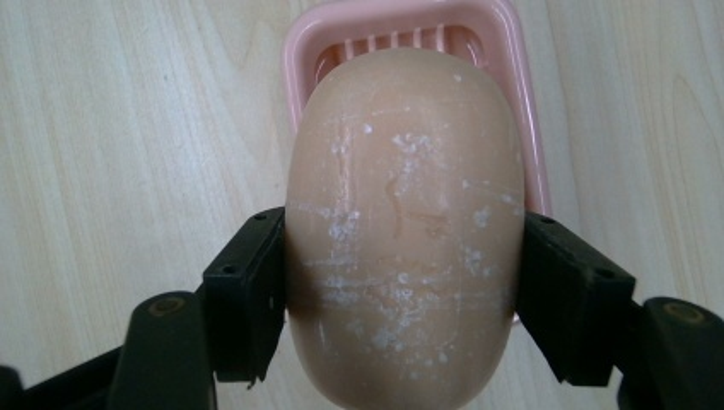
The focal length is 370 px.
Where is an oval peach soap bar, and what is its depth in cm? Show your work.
Location: (403, 241)
Endpoints: (285, 226), (521, 232)
Size in pixels = sqrt((521 - 285)^2 + (232 - 226)^2) = 236 px
Actual size ≈ 5.0 cm
Depth = focal length * actual size / size in pixels = 370 * 5.0 / 236 = 7.8 cm
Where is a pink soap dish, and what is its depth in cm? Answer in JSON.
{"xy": [468, 29], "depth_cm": 12.8}
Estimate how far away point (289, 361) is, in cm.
16.2
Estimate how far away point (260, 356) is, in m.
0.071
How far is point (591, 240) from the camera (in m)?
0.160
